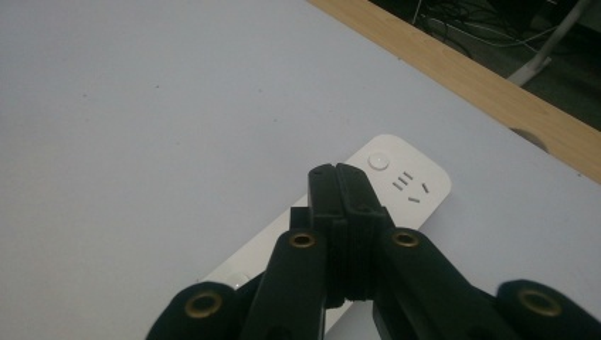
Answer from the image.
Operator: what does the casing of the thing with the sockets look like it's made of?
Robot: It looks like smooth white plastic.
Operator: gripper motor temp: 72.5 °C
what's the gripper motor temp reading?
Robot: The gripper motor temp reads 72.5 °C.
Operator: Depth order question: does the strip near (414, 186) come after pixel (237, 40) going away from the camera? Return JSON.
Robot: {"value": false}
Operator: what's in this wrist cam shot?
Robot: A black gripper with closed fingers is over a white power strip on a pale tabletop with a wood-toned edge, with some cables visible beyond the table.
